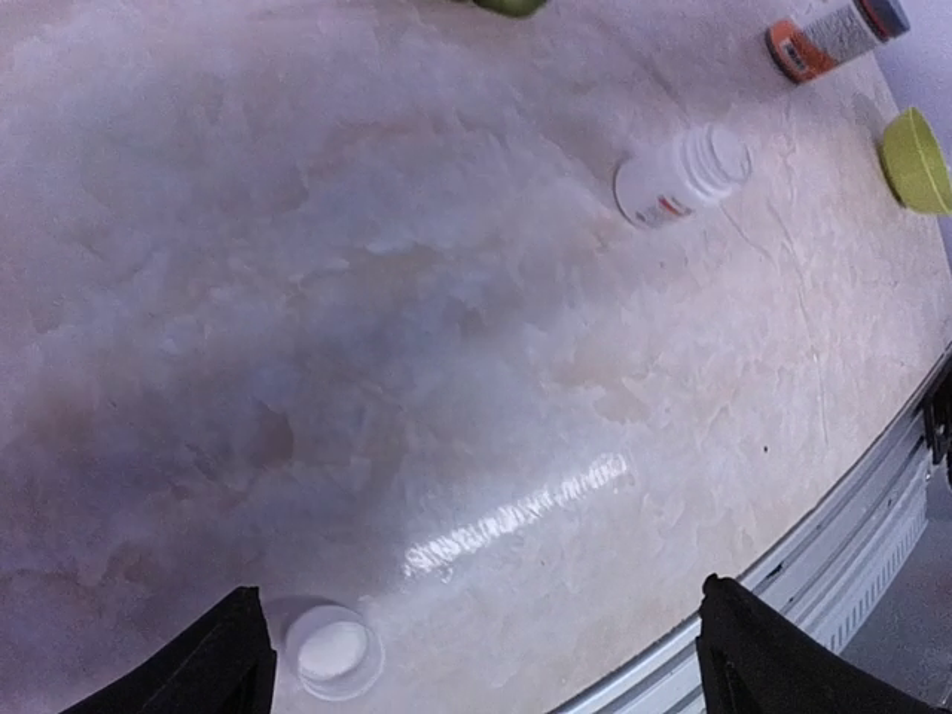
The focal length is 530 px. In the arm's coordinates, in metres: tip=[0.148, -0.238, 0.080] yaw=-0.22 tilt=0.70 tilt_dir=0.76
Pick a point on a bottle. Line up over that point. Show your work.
Bottle: pixel (682, 177)
Going straight down, the gripper lands at: (384, 540)
Offset right in the picture ≈ 0.103 m
Offset up in the picture ≈ 0.126 m
Picture right, in the arm's axes = (cos(yaw), sin(yaw)) = (cos(-0.22), sin(-0.22)) = (0.976, -0.218)
Picture up, in the arm's axes = (-sin(yaw), cos(yaw)) = (0.218, 0.976)
Move = offset right × picture right + offset up × picture up = 0.103 × (0.976, -0.218) + 0.126 × (0.218, 0.976) = (0.128, 0.101) m
Target = tip + move = (0.148, -0.238) + (0.128, 0.101) = (0.276, -0.137) m
Distance to move = √(0.128² + 0.101²) = 0.163 m
Lined up before the move (within 0.02 m)? 0.163 ≥ 0.02, so no
